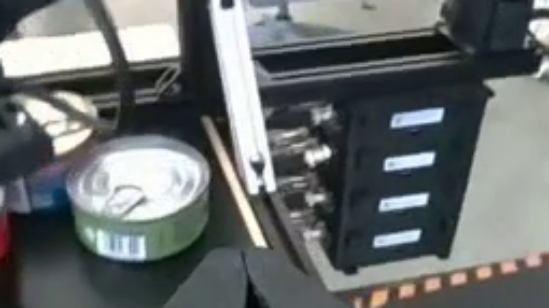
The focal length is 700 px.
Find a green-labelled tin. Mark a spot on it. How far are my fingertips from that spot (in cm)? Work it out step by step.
Where the fingertips would meet: at (248, 282), depth ≈ 11.0 cm
Green-labelled tin: at (138, 197), depth ≈ 41.7 cm
Forward = object depth - fingertip depth = 41.7 - 11.0 = 30.7 cm
Right of the fingertips ≈ -3.7 cm
Down from the fingertips ≈ 0.3 cm
Total distance = √(forward² + right² + down²) = √(30.7² + (-3.7)² + 0.3²) = 30.9 cm
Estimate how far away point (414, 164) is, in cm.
59.6
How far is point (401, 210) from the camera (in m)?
0.621
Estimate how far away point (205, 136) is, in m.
0.523
